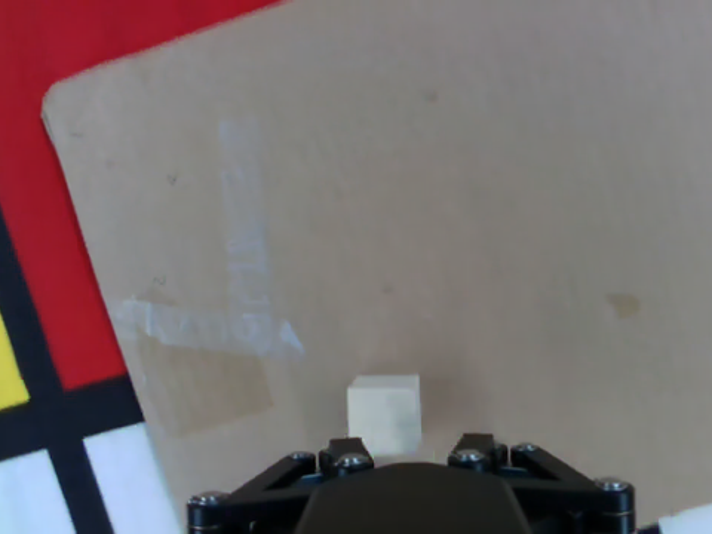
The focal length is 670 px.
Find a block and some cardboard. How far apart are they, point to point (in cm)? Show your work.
Block: at (384, 410), depth: about 30.3 cm
Cardboard: at (509, 199), depth: about 32.9 cm
Difference in the image plane: about 11.5 cm
Depth difference = 32.9 - 30.3 = 2.6 cm
Total distance = sqrt(difference in the image plane^2 + depth difference^2) = sqrt(11.5^2 + 2.6^2) = 11.8 cm
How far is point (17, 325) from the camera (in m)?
0.340
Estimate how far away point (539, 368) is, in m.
0.335
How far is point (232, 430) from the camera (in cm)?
34.0
